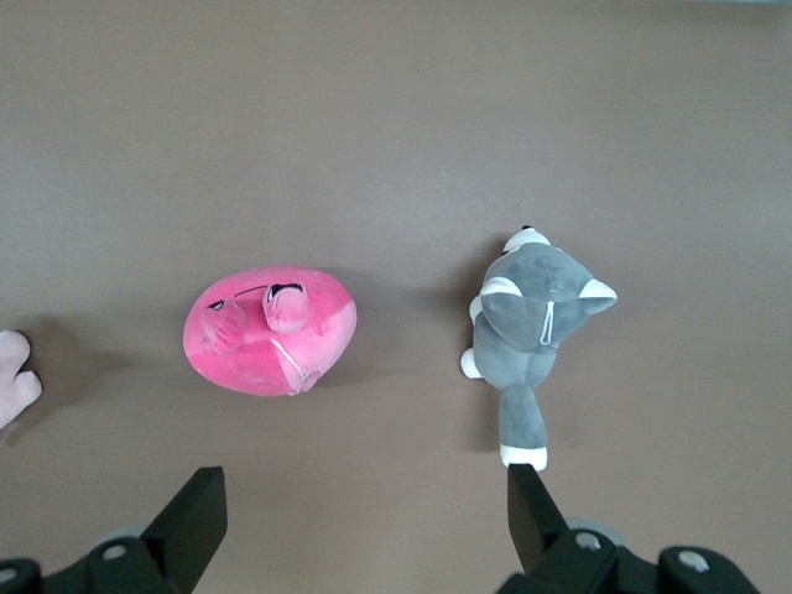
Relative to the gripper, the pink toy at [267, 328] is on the left.
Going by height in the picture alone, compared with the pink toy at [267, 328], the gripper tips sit lower.
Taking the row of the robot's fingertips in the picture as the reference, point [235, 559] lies below it.
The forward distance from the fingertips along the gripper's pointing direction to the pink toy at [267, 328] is 303 millimetres.
